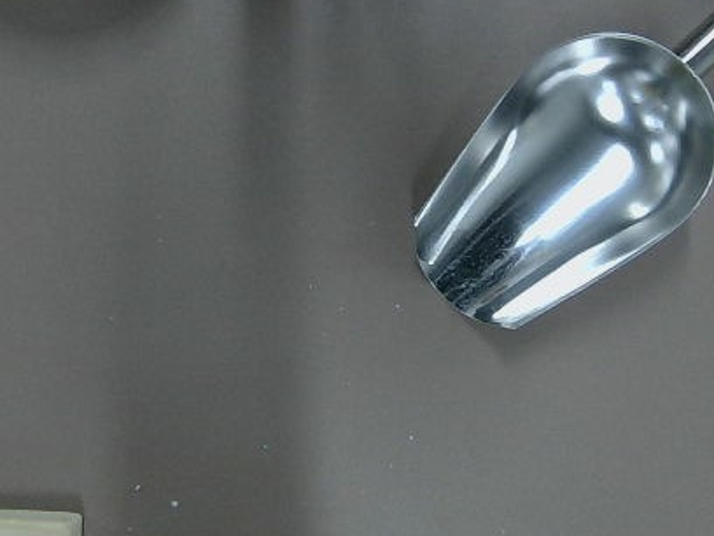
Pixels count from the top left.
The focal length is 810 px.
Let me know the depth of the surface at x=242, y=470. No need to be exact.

Maybe 39 cm.

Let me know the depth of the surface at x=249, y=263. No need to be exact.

Maybe 40 cm.

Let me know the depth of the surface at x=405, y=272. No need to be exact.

Maybe 40 cm.

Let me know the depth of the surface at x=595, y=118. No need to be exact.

Maybe 37 cm.

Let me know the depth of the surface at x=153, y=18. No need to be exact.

Maybe 41 cm.

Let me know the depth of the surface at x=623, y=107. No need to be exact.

Maybe 37 cm.

